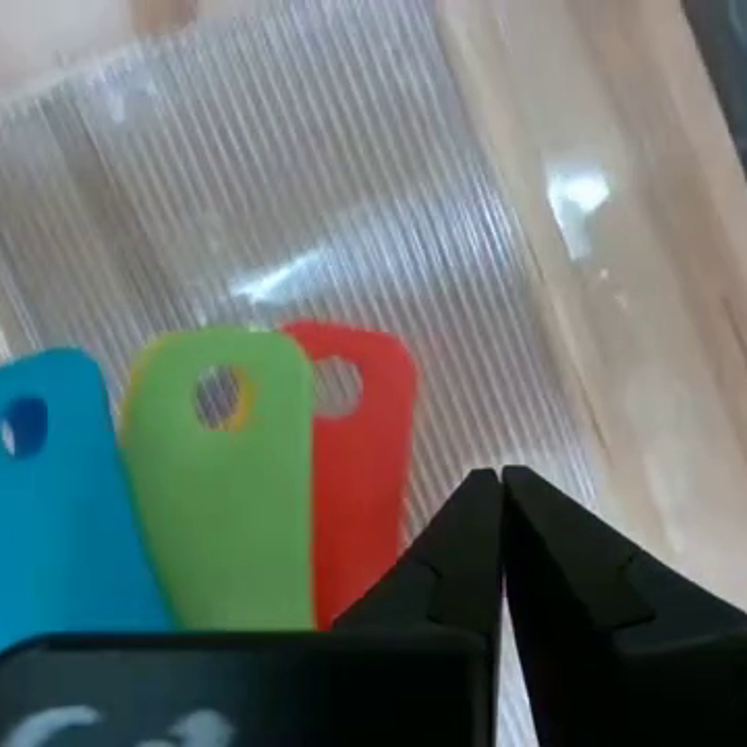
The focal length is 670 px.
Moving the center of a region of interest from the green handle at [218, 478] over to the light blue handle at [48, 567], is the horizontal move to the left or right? left
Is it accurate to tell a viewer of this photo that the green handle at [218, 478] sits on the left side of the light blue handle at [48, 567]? no
